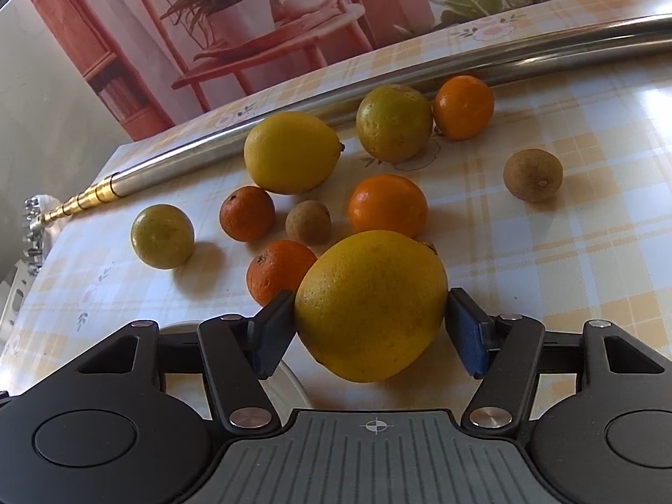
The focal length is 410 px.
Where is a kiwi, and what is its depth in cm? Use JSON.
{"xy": [534, 172], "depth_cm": 18.3}
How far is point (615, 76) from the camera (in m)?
0.230
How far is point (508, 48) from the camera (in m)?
0.252
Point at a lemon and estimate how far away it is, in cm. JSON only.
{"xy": [370, 302], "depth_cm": 11.6}
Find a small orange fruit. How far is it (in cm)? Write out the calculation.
Location: (385, 201)
Opposite edges: (349, 200), (427, 208)
Size in the image = sqrt((427 - 349)^2 + (208 - 200)^2) = 78 px
True size ≈ 4.0 cm
Distance from the camera = focal length * true size / size in the image = 410 * 4.0 / 78 = 21.0 cm
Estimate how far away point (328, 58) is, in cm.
74.7
